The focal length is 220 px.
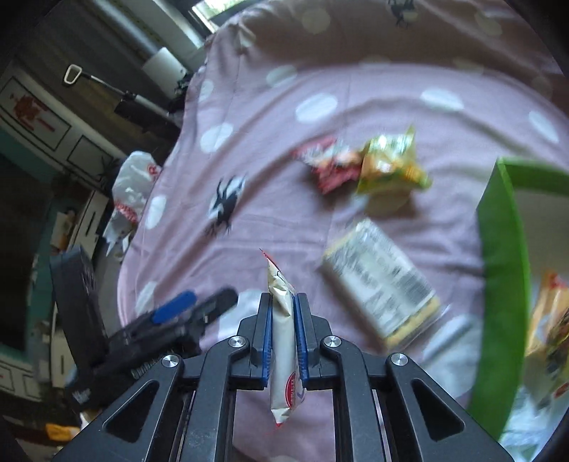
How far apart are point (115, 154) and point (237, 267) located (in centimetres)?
239.4

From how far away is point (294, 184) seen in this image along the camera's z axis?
0.261m

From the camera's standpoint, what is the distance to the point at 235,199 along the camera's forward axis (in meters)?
0.280

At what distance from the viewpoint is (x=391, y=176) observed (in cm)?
17.9

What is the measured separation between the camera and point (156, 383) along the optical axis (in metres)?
0.052

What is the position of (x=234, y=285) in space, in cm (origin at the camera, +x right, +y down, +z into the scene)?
(-5.4, 4.8, 24.0)

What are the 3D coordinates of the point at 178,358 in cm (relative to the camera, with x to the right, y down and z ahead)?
(-3.8, 4.2, 6.6)

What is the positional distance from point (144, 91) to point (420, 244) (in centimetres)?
149.0

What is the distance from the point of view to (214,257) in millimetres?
270

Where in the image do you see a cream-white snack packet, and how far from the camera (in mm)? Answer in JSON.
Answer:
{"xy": [282, 355], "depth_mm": 91}

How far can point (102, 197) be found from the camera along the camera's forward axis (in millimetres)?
1512

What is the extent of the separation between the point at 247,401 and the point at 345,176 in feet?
0.820

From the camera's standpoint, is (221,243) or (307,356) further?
(221,243)

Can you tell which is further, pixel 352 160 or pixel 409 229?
pixel 352 160

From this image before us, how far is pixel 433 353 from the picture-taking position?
0.128 meters

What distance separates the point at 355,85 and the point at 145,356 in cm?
43.8

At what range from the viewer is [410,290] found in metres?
0.146

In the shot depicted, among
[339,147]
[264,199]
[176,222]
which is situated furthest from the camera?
[176,222]
